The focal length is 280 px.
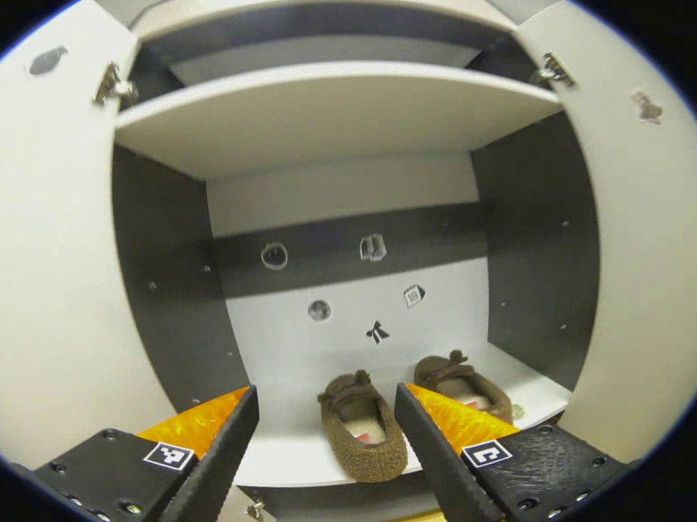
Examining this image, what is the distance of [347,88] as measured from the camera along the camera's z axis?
201 mm

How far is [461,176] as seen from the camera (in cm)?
46.7

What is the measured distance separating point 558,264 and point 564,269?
0.047 ft

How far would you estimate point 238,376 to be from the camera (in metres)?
0.400

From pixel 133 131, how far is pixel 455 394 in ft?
1.515

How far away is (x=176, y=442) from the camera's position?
0.070 metres

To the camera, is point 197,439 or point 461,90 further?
point 461,90

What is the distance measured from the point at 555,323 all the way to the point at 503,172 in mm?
271

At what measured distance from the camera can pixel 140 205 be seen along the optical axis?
0.674ft

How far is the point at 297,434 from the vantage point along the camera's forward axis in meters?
0.308

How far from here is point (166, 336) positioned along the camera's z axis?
0.719ft

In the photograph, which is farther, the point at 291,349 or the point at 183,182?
the point at 291,349

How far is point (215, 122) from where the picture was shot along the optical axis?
0.215 m

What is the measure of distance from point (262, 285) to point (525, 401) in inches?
18.03

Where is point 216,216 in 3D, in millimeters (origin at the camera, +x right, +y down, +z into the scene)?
(-216, -85, 415)

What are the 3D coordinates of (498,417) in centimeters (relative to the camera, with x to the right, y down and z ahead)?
(14.8, 16.9, 19.8)

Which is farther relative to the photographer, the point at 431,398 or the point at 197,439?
the point at 431,398

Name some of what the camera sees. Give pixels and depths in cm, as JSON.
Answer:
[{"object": "cabinet shelf", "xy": [301, 465], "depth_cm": 24.3}]
